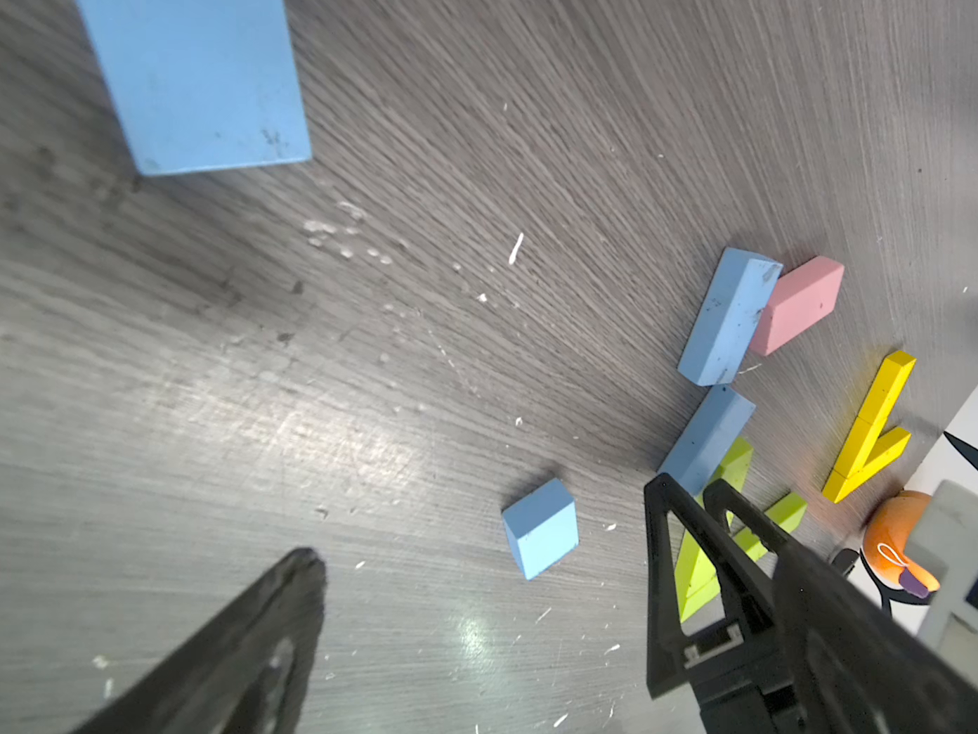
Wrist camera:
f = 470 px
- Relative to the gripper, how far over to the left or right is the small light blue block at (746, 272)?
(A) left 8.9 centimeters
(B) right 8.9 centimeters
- B
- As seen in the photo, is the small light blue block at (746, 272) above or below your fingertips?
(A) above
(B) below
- A
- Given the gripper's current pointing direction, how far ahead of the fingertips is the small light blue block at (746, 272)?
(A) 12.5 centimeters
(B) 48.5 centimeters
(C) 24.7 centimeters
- A
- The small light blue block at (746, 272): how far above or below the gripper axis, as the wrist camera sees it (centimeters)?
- Up 1.0 centimeters
